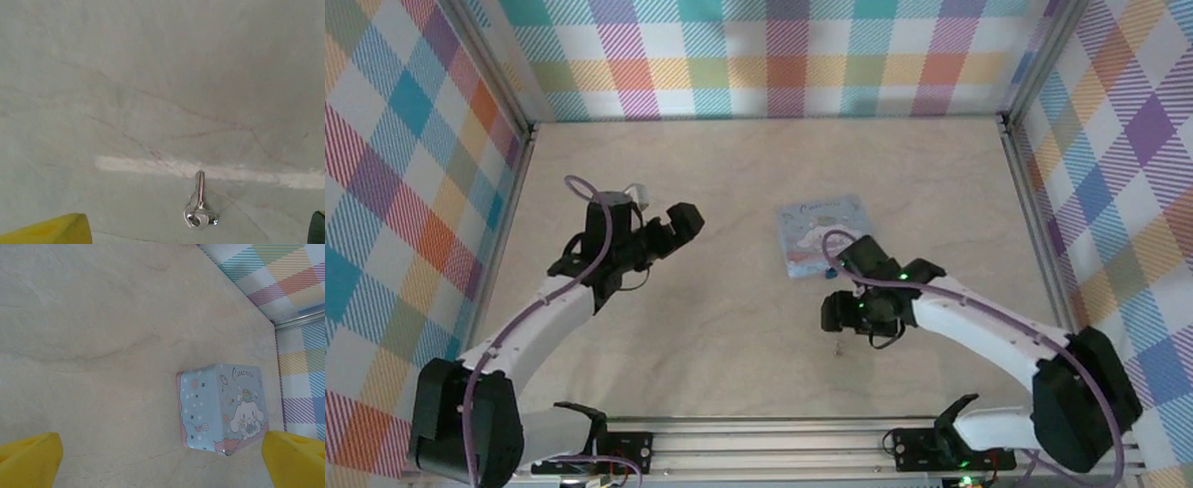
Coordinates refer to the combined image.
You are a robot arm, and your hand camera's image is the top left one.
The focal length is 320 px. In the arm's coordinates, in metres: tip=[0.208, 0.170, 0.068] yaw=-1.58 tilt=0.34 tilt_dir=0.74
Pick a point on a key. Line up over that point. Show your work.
Key: at (197, 207)
Spot straight below the gripper: (228, 157)
Error right in the image ≈ -0.016 m
Error up in the image ≈ -0.029 m
Image right, in the arm's axes = (cos(yaw), sin(yaw)) = (cos(-1.58), sin(-1.58)) = (-0.009, -1.000)
Image up, in the arm's axes = (-sin(yaw), cos(yaw)) = (1.000, -0.009)
Move = error right × image right + error up × image up = -0.016 × (-0.009, -1.000) + (-0.029) × (1.000, -0.009) = (-0.029, 0.016) m
New position = tip + move = (0.208, 0.170) + (-0.029, 0.016) = (0.179, 0.186) m
Length of the move = √((-0.029)² + 0.016²) = 0.033 m
Lined up before the move (within 0.02 m)? 0.033 ≥ 0.02, so no
